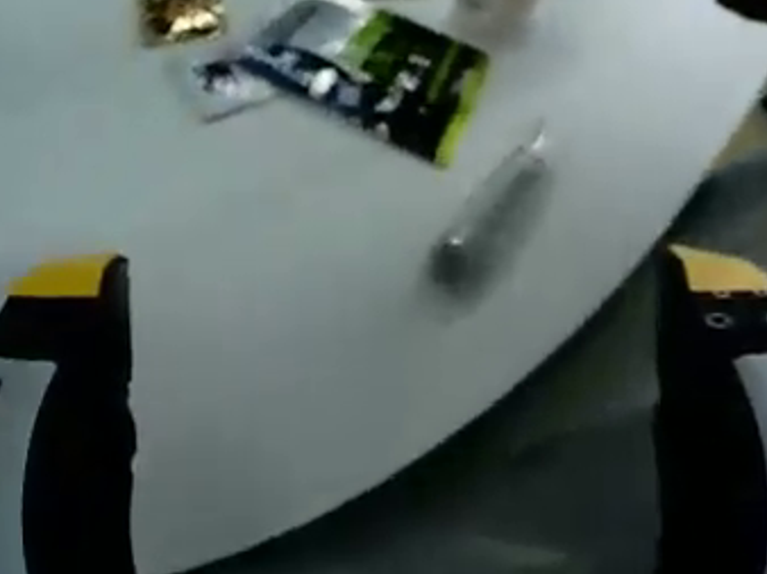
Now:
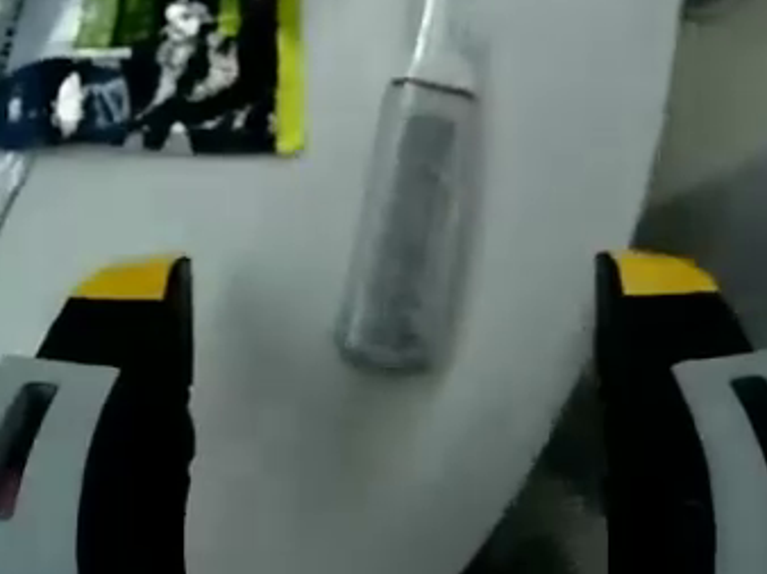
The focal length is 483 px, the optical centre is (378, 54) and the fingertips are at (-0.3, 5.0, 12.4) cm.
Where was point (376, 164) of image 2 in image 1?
[494, 181]
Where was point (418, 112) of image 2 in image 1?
[526, 167]
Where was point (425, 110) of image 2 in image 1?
[527, 163]
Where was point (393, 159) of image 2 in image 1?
[503, 176]
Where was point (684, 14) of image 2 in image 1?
[683, 214]
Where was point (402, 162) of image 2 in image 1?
[508, 178]
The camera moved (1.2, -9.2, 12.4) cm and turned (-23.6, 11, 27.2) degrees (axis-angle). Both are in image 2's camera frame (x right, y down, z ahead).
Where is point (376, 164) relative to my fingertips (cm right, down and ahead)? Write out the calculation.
Same point in image 1: (494, 181)
Lens distortion: small
With the camera's turn undone = (494, 181) rotated by (23.6, -11, -27.2) degrees = (398, -59)
Shift in y = -59 - 164 = -223 px
Pixels from centre = -59 - 54 = -113 px
Depth = (focal length · move down - pixels from centre · move ahead) / shift = (483 · (-9.2) - (-113) · 12.4) / (-223) = (-4443.6 - (-1401.2)) / (-223) = -3042.4 / (-223) = 13.6 cm
Right of the camera = (x - centre x) · depth / focal length = (376 - 378) · 13.6 / 483 = -0.1 cm
Down from the camera = (y - centre y) · depth / focal length = (164 - 54) · 13.6 / 483 = 3.1 cm
Offset = (right, down, depth) - fingertips = (-0.1, 3.1, 13.6) - (-0.3, 5.0, 12.4) = (0.2, -1.9, 1.2) cm
Would closing now pinch that exact spot? no
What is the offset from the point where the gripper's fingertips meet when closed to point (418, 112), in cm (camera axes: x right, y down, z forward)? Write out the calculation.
Same point in image 1: (526, 167)
Lens distortion: small
With the camera's turn undone = (526, 167) rotated by (23.6, -11, -27.2) degrees = (420, -86)
Shift in y = -86 - 112 = -198 px
Pixels from centre = -86 - 54 = -140 px
Depth = (focal length · move down - pixels from centre · move ahead) / shift = (483 · (-9.2) - (-140) · 12.4) / (-198) = (-4443.6 - (-1736)) / (-198) = -2707.6 / (-198) = 13.7 cm
Right of the camera = (x - centre x) · depth / focal length = (418 - 378) · 13.7 / 483 = 1.1 cm
Down from the camera = (y - centre y) · depth / focal length = (112 - 54) · 13.7 / 483 = 1.6 cm
Offset = (right, down, depth) - fingertips = (1.1, 1.6, 13.7) - (-0.3, 5.0, 12.4) = (1.4, -3.4, 1.3) cm
Would closing now pinch that exact spot? no
